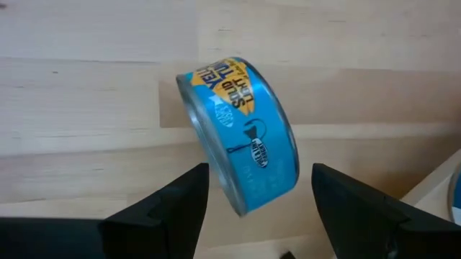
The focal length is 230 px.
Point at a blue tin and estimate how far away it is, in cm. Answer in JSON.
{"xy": [240, 133], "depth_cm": 9.4}
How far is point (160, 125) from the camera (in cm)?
16.9
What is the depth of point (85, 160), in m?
0.16
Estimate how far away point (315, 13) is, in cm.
18.8
